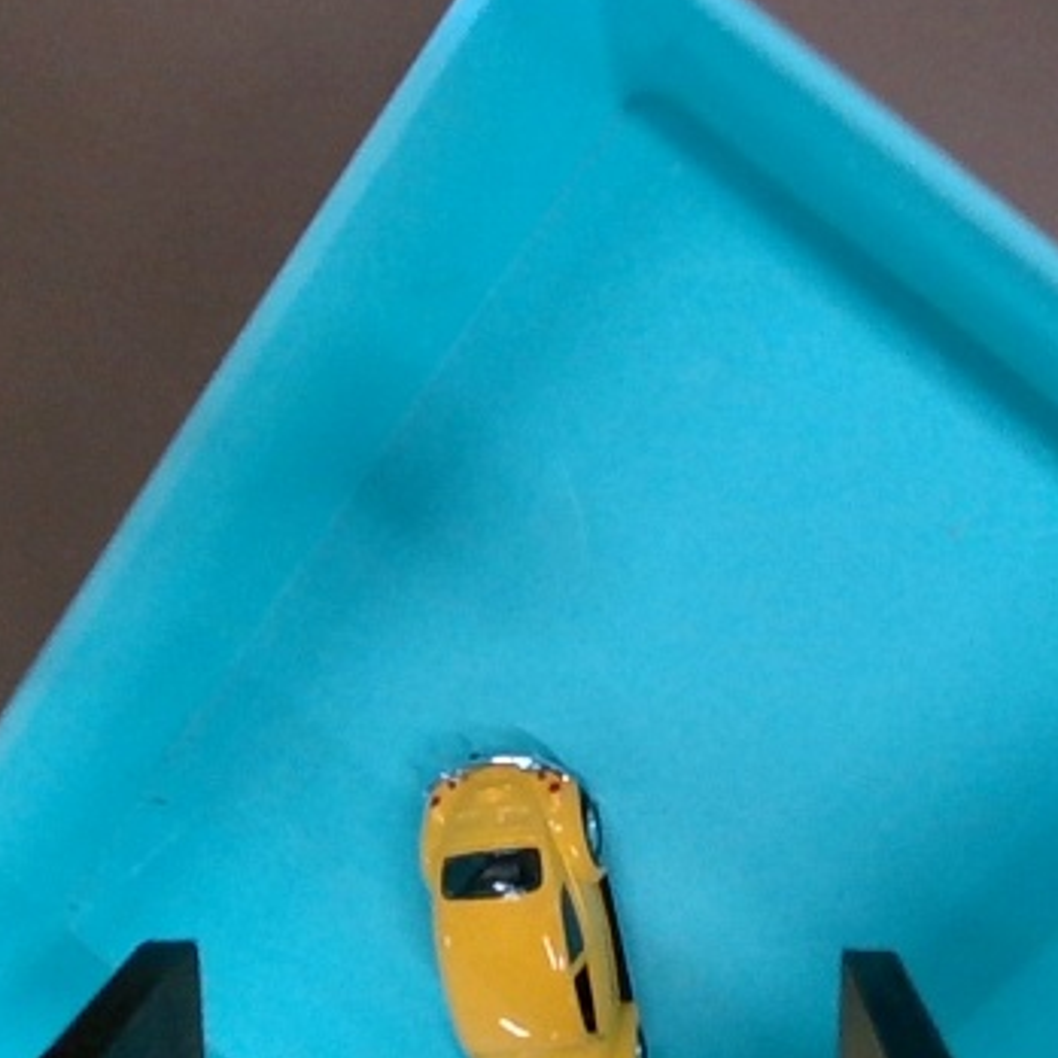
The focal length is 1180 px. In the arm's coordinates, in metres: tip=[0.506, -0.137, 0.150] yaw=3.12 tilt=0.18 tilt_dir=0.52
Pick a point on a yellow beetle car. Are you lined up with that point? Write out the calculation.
Yellow beetle car: pixel (521, 898)
Where the gripper would land: (648, 661)
Gap right in the picture: about -0.028 m
Gap up in the picture: about -0.053 m
Picture right, in the arm's axes = (cos(yaw), sin(yaw)) = (cos(3.12), sin(3.12)) = (-1.000, 0.022)
Picture up, in the arm's axes = (-sin(yaw), cos(yaw)) = (-0.022, -1.000)
Move = gap right * picture right + gap up * picture up = -0.028 * (-1.000, 0.022) + (-0.053) * (-0.022, -1.000) = (0.029, 0.052) m
New position = tip + move = (0.506, -0.137) + (0.029, 0.052) = (0.535, -0.085) m
Distance to move = sqrt(0.029^2 + 0.052^2) = 0.060 m
Lined up (within 0.02 m)? 0.060 >= 0.02, so no
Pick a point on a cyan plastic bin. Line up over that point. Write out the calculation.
Cyan plastic bin: pixel (664, 430)
Where the gripper would land: (648, 661)
Gap right in the picture: about 0.005 m
Gap up in the picture: about 0.061 m
Picture right, in the arm's axes = (cos(yaw), sin(yaw)) = (cos(3.12), sin(3.12)) = (-1.000, 0.022)
Picture up, in the arm's axes = (-sin(yaw), cos(yaw)) = (-0.022, -1.000)
Move = gap right * picture right + gap up * picture up = 0.005 * (-1.000, 0.022) + 0.061 * (-0.022, -1.000) = (-0.006, -0.061) m
New position = tip + move = (0.506, -0.137) + (-0.006, -0.061) = (0.500, -0.198) m
Distance to move = sqrt((-0.006)^2 + (-0.061)^2) = 0.061 m
Lined up before the move (within 0.02 m)? 0.061 >= 0.02, so no
